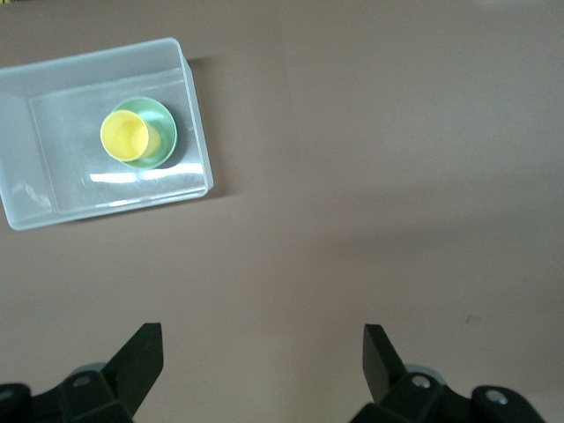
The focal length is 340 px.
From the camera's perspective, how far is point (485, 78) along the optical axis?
612 mm

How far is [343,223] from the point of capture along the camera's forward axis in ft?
2.089

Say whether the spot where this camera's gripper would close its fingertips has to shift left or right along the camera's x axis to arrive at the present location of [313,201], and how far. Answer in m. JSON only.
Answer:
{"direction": "right", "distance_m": 0.063}

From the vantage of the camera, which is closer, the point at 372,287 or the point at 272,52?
the point at 272,52

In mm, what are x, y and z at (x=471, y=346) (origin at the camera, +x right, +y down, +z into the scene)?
(368, 259, 666)

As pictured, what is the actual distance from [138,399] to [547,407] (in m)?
0.863

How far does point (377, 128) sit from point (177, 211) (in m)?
0.396

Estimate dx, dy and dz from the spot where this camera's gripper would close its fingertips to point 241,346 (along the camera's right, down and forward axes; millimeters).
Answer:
(-73, 192, 495)

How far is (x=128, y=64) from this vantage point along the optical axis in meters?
0.552

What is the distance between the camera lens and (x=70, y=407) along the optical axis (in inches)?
3.62

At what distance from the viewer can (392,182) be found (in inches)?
24.79

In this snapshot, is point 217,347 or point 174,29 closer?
point 174,29

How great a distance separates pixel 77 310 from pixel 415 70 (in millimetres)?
771

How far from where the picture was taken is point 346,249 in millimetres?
642

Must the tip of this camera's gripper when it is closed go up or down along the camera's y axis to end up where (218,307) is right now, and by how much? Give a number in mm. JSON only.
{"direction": "down", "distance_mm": 115}

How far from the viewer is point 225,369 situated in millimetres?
664

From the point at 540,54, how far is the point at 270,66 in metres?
0.486

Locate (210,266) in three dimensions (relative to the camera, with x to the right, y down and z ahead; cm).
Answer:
(-14.0, 9.7, 64.2)

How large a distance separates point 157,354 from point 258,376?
57.9 centimetres

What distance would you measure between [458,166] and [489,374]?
418 mm

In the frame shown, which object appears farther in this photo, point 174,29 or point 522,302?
point 522,302

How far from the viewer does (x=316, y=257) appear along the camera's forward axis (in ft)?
2.109

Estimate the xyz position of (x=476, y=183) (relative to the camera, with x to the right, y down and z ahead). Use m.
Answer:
(0.357, -0.059, 0.632)

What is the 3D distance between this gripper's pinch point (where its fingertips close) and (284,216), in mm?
474

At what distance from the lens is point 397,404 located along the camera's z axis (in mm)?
92
